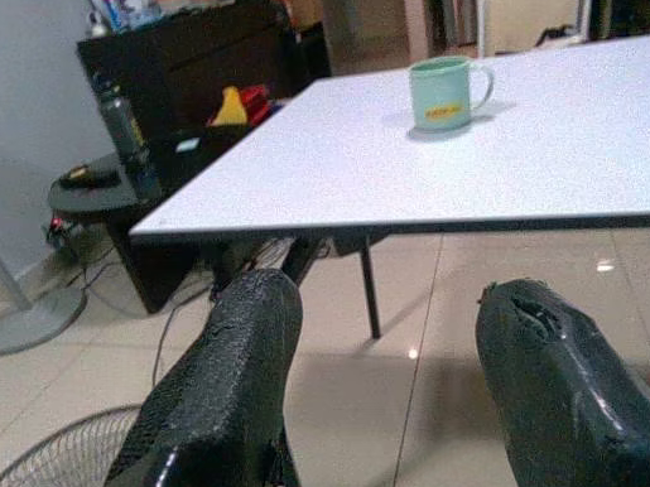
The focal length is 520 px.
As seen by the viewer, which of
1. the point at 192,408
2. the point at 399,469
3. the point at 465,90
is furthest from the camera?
the point at 399,469

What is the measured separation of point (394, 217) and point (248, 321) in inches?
15.01

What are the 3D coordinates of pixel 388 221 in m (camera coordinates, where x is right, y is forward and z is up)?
(0.056, 0.451, 0.019)

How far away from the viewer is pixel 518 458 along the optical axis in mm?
74

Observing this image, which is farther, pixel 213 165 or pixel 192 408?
pixel 213 165

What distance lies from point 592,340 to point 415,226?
379mm

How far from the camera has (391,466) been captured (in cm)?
96.0

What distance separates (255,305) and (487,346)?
0.139 ft

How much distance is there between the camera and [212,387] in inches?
2.46

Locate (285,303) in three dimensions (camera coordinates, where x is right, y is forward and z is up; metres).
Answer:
(-0.007, 0.093, -0.011)

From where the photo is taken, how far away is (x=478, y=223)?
0.424 metres

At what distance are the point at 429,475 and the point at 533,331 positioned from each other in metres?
0.958

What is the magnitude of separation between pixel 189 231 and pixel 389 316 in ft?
2.908

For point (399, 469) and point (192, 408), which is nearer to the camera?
point (192, 408)

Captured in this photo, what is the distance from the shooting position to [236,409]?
0.062 m

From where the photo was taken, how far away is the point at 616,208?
389 mm

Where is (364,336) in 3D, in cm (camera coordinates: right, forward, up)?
(10.0, 129.1, -23.5)

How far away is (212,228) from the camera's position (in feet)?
1.711

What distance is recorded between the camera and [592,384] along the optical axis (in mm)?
64

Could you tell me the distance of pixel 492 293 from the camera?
0.310 feet

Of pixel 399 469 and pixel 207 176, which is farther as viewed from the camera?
pixel 399 469

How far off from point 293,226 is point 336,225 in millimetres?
42

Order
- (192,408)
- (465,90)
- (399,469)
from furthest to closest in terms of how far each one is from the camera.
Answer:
(399,469) > (465,90) > (192,408)
